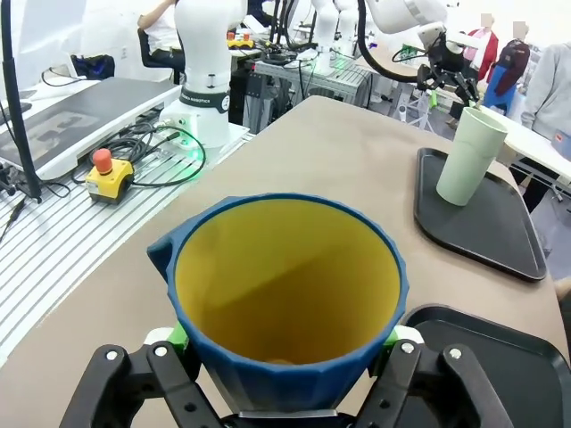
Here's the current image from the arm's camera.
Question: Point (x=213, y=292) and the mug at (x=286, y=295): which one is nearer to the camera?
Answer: point (x=213, y=292)

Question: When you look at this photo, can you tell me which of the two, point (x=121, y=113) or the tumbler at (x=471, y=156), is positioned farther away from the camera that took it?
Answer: point (x=121, y=113)

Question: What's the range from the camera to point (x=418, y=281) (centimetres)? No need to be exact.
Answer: 37

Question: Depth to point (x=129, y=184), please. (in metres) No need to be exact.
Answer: 0.62

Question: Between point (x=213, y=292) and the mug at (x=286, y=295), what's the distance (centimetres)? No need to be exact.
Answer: 4

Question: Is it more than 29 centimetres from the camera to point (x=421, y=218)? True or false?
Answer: true

